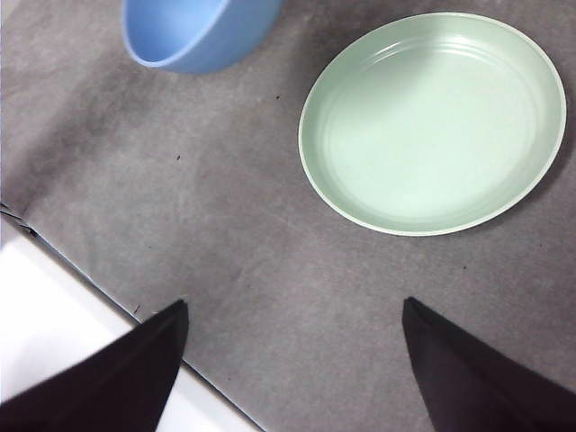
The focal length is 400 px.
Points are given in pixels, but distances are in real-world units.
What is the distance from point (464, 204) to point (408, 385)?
0.139 meters

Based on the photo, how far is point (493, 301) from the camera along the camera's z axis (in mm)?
282

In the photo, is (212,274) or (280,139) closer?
(212,274)

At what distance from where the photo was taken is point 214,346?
341mm

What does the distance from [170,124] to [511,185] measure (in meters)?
0.343

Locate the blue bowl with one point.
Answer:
[200,31]

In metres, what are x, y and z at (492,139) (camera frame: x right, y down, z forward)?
(0.155, -0.060, 0.321)

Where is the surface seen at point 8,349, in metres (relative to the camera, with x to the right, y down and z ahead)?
(-0.292, 0.138, 0.413)

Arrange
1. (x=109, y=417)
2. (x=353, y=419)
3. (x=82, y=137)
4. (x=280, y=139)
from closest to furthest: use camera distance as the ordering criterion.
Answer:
(x=109, y=417) < (x=353, y=419) < (x=280, y=139) < (x=82, y=137)

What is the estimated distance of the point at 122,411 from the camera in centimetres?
8.5

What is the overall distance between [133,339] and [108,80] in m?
0.507

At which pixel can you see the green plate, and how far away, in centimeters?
[434, 121], 34.3 centimeters

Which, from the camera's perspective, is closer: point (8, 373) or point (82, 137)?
point (8, 373)

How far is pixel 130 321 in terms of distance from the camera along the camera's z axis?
0.377 meters

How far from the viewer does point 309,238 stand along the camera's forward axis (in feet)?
1.137

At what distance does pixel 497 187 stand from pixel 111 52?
49.5cm

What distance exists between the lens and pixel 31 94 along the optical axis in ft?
1.859

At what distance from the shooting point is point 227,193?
392mm

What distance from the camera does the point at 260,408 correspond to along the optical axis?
1.020ft
